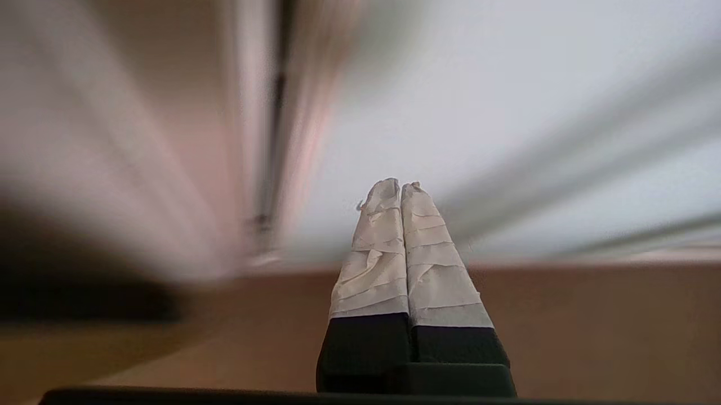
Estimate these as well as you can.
Query: Which is further off, the surface at <677, 274> or the surface at <256, 381>?
Result: the surface at <677, 274>
Query: Which is further off, the surface at <583, 319> or the surface at <228, 291>?
Result: the surface at <583, 319>
Query: Which is further off, the surface at <701, 311> or the surface at <167, 377>?
Result: the surface at <701, 311>
Query: Camera-to-surface at <559, 271> range, in mm?
Result: 951 millimeters
Query: Between the surface at <583, 319> and the surface at <701, 311>, how far is it, in mm?
Result: 401 millimeters
